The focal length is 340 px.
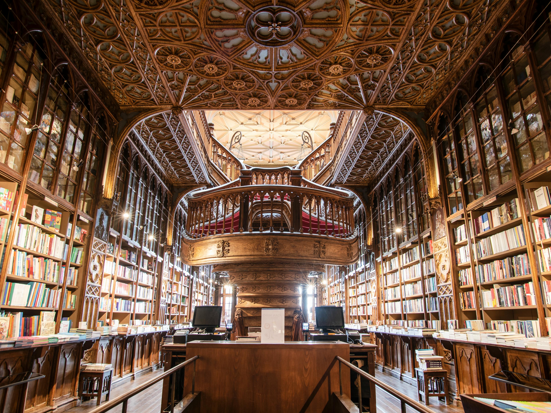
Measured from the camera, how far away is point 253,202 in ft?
20.1

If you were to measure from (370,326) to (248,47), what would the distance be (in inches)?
263

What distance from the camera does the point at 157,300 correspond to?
865 centimetres

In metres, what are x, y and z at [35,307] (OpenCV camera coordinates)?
(-2.87, 1.21, 4.05)

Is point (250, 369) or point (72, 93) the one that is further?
point (72, 93)

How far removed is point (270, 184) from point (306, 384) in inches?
153

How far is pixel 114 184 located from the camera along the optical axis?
5886 mm

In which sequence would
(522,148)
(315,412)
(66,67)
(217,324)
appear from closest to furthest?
(315,412) < (522,148) < (66,67) < (217,324)

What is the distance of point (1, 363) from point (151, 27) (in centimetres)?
428

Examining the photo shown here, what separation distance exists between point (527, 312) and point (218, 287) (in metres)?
14.6

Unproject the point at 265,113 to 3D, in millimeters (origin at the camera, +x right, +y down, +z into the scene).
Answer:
(-492, -4563, 16669)

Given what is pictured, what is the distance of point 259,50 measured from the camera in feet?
16.5

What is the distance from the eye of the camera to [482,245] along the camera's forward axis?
4.57 metres

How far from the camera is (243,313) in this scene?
20.8 feet

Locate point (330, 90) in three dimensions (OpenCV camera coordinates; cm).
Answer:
(96, -204, 600)

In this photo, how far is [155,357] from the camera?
8276 mm

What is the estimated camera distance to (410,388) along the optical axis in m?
5.98

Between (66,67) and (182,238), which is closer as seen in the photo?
(66,67)

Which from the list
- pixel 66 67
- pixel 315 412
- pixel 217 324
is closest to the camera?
pixel 315 412

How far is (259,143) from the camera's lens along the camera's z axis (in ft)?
59.3

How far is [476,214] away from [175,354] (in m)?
4.60

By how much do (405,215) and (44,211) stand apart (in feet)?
22.0

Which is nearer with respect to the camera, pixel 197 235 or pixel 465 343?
pixel 465 343
